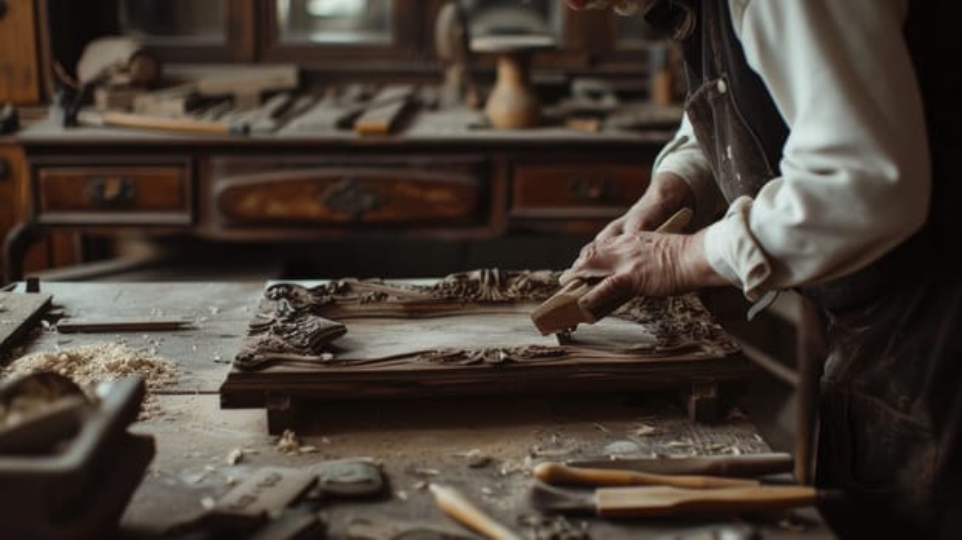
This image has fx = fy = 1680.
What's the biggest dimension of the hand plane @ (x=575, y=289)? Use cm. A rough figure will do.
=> Roughly 22 cm
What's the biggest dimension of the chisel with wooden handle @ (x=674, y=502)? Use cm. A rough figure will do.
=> Roughly 29 cm
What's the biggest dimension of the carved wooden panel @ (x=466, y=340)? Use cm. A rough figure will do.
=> Roughly 57 cm
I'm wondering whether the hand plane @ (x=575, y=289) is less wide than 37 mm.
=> No
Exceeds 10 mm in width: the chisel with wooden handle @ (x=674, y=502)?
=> Yes
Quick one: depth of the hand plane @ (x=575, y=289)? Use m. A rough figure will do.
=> Roughly 1.97 m
